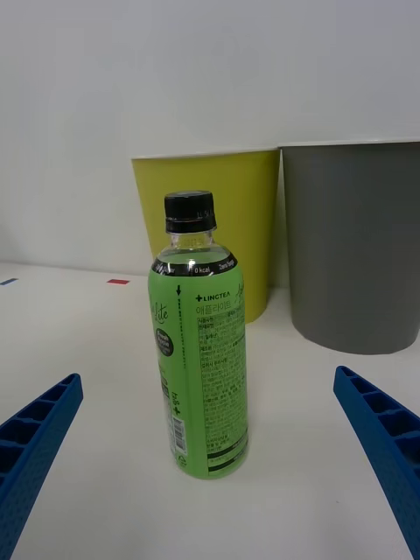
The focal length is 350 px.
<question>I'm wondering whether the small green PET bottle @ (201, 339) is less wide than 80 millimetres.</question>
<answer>yes</answer>
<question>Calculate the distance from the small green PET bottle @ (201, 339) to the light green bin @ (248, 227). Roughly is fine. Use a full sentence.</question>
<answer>From the small green PET bottle @ (201, 339) to the light green bin @ (248, 227) it is 241 millimetres.</answer>
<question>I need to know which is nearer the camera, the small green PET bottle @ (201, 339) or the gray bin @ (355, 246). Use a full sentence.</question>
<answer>Between the small green PET bottle @ (201, 339) and the gray bin @ (355, 246), the one closer to the camera is the small green PET bottle.</answer>
